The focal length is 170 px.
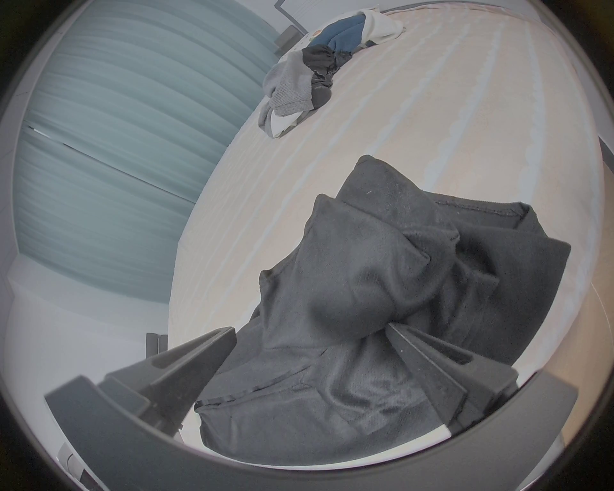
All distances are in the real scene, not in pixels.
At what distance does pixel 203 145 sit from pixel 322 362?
1.62 m

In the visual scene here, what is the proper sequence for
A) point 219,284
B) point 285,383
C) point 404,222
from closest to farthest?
point 404,222, point 285,383, point 219,284

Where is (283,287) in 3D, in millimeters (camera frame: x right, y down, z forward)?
(-24, 43, 168)

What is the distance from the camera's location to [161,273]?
157.6 centimetres

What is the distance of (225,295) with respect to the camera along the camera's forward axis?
29.1 cm

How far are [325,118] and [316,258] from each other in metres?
0.26

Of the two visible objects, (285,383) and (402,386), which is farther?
(285,383)

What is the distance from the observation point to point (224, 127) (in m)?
1.11

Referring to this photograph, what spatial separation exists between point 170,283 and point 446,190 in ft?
8.21

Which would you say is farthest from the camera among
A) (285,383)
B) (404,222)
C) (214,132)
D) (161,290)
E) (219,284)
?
(161,290)

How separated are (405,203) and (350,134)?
14.6cm

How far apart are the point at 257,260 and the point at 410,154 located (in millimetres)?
237

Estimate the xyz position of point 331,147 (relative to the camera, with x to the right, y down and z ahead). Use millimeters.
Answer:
(35, -139, 214)

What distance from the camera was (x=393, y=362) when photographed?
0.278 ft

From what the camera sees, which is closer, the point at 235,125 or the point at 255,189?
the point at 255,189

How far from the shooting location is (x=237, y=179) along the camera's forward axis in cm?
47.0

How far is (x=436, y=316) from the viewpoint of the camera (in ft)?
0.26

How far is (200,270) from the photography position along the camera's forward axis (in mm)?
462

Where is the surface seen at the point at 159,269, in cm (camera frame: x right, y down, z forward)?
(-172.5, 27.3, 153.7)

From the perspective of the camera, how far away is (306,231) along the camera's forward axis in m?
0.17

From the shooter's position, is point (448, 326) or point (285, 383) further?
point (285, 383)

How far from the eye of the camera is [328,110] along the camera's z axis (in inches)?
9.97

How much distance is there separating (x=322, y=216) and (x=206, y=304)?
361 mm
